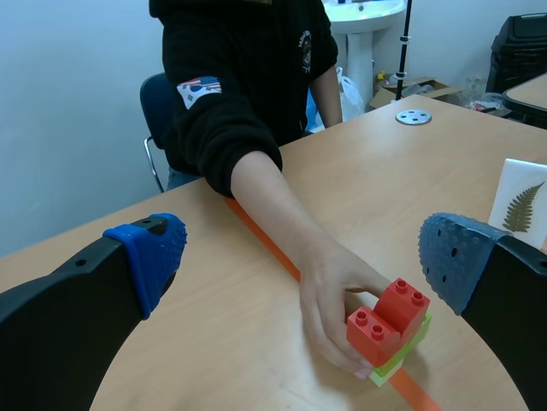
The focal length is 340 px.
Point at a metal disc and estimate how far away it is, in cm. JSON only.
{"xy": [413, 116], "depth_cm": 75.6}
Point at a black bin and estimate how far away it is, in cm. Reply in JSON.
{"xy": [519, 46], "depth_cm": 193.1}
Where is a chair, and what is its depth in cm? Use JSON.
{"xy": [155, 104], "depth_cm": 88.0}
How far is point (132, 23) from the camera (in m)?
0.873
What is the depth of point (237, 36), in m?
0.612
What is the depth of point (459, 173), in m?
0.565
